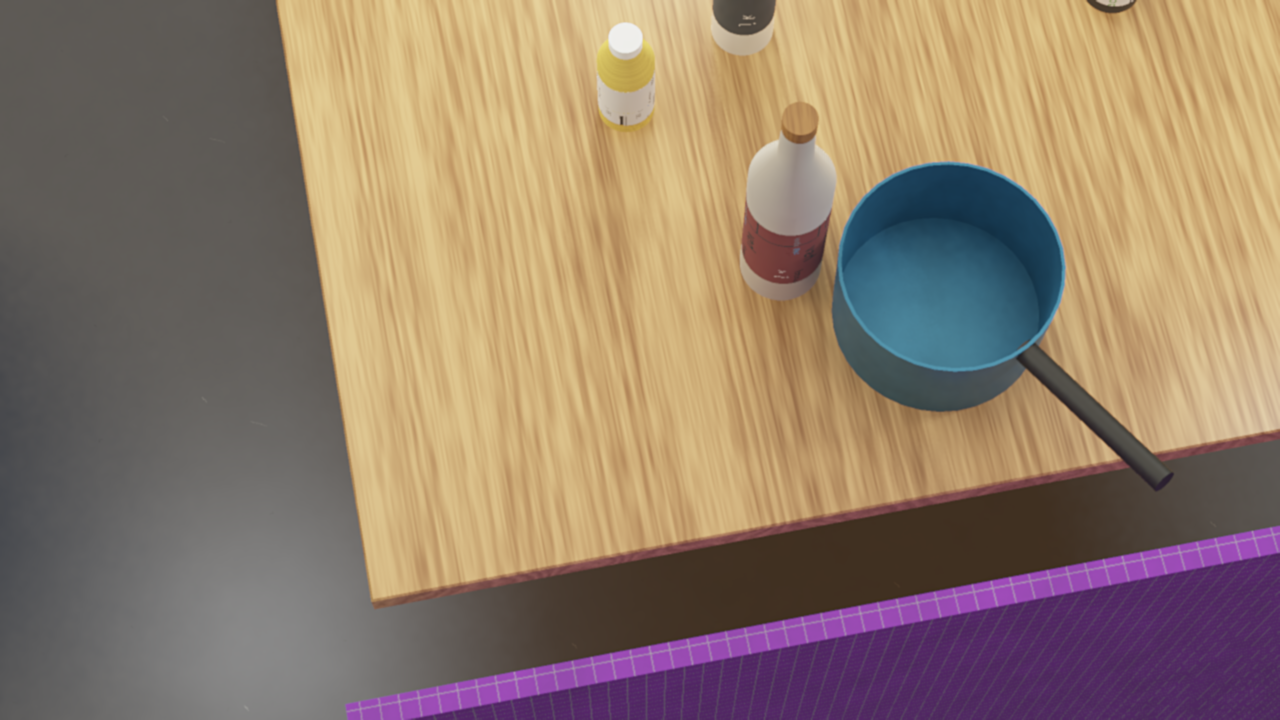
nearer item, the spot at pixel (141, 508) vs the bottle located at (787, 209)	bottle located at (787, 209)
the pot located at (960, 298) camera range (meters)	2.2
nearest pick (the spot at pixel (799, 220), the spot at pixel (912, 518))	spot at pixel (799, 220)
